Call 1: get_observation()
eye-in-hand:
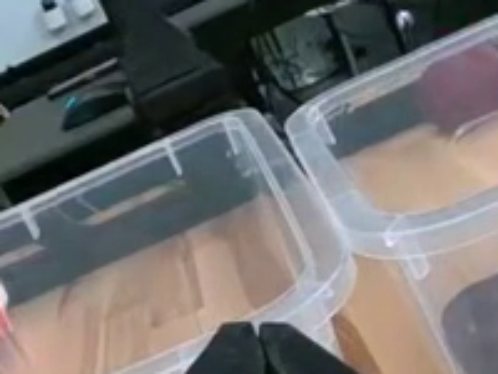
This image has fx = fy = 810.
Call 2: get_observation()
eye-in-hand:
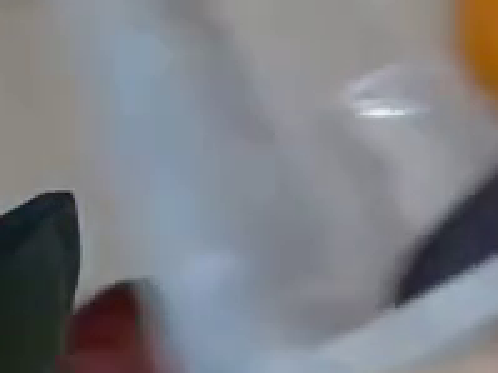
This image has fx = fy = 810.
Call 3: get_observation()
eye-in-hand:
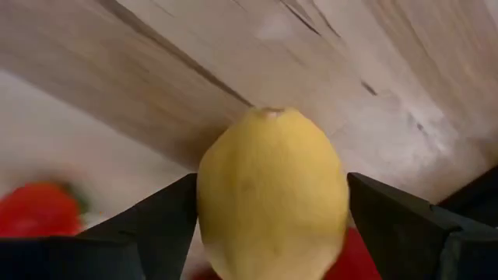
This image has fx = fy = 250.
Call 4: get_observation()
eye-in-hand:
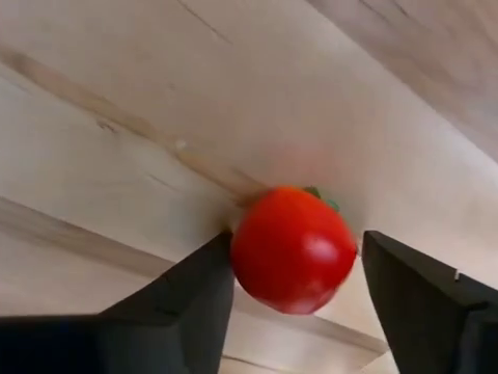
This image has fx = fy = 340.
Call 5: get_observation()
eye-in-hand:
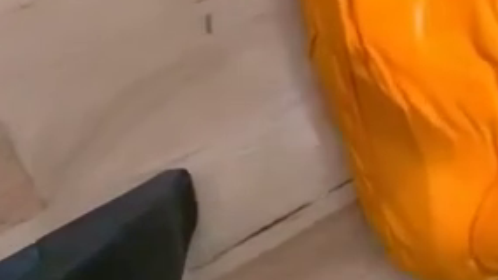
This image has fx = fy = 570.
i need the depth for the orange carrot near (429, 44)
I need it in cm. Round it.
approx. 9 cm
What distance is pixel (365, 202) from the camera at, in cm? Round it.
approx. 10 cm
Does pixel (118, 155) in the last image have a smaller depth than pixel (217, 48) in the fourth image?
no
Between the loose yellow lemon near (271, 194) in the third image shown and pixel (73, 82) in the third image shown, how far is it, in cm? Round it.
approx. 8 cm
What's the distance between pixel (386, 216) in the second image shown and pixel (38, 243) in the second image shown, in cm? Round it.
approx. 30 cm
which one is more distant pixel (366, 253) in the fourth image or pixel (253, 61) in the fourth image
pixel (366, 253) in the fourth image
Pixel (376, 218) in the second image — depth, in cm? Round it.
approx. 39 cm
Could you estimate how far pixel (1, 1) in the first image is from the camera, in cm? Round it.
approx. 319 cm
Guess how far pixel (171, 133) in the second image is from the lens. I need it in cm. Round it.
approx. 27 cm
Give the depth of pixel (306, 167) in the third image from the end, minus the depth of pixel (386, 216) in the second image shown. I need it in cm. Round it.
-30 cm
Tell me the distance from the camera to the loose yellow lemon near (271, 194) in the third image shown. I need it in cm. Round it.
approx. 8 cm
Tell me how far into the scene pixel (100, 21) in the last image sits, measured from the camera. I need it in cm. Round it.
approx. 11 cm
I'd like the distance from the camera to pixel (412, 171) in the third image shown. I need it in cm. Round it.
approx. 15 cm
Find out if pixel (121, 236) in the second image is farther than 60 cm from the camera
no
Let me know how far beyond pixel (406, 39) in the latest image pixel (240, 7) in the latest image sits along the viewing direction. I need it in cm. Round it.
approx. 3 cm
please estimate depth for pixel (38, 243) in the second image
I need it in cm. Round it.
approx. 9 cm
